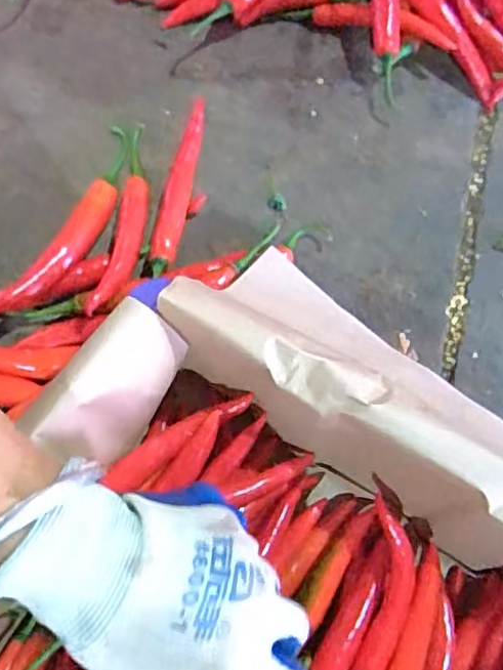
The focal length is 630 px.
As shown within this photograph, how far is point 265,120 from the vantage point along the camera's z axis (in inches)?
20.44

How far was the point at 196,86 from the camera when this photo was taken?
1.740ft

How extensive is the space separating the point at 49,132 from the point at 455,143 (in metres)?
0.329

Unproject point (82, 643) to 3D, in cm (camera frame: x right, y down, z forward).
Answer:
(-6.7, 12.4, 24.9)

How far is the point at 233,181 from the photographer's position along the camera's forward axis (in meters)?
0.506

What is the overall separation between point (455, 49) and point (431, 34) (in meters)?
0.022

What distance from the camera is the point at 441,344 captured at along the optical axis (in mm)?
465

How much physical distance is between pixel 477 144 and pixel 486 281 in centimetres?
11.8

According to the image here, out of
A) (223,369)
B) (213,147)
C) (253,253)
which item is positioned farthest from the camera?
(213,147)

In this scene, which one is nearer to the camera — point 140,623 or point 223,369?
point 140,623

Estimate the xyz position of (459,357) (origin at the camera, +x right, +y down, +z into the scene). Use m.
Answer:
(0.153, 0.016, 0.461)

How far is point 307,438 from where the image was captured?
1.223 feet

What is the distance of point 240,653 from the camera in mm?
254

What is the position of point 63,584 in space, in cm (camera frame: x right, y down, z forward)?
(-7.3, 9.7, 24.4)

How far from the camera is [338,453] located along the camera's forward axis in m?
0.371

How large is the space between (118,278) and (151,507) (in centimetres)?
21.6

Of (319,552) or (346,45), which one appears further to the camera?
(346,45)

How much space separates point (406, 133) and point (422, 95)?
35 millimetres

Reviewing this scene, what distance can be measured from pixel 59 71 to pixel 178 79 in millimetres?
100

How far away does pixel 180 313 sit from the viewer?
33.1cm

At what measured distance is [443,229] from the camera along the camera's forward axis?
1.610 feet

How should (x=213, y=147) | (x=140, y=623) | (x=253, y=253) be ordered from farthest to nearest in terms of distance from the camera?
1. (x=213, y=147)
2. (x=253, y=253)
3. (x=140, y=623)
